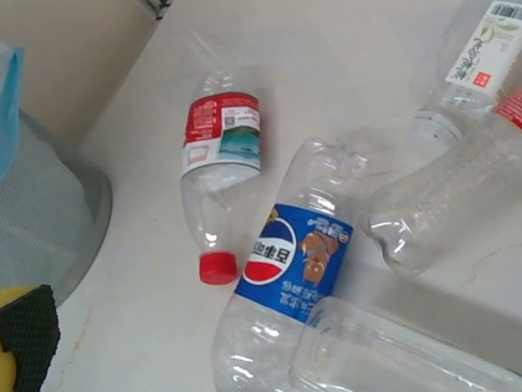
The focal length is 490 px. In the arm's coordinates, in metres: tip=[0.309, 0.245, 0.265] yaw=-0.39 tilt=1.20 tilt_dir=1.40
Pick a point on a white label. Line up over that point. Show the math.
White label: at (508, 26)
Where the gripper would land: below the picture
Error right in the picture: about 0.074 m
Error up in the picture: about 0.261 m
Picture right, in the arm's axes = (cos(yaw), sin(yaw)) = (cos(-0.39), sin(-0.39)) = (0.925, -0.380)
Picture up, in the arm's axes = (-sin(yaw), cos(yaw)) = (0.380, 0.925)
Move = error right * picture right + error up * picture up = 0.074 * (0.925, -0.380) + 0.261 * (0.380, 0.925) = (0.168, 0.213) m
New position = tip + move = (0.309, 0.245) + (0.168, 0.213) = (0.477, 0.458) m
Distance to move = sqrt(0.168^2 + 0.213^2) = 0.271 m
Lined up already (within 0.02 m)? 0.271 >= 0.02, so no
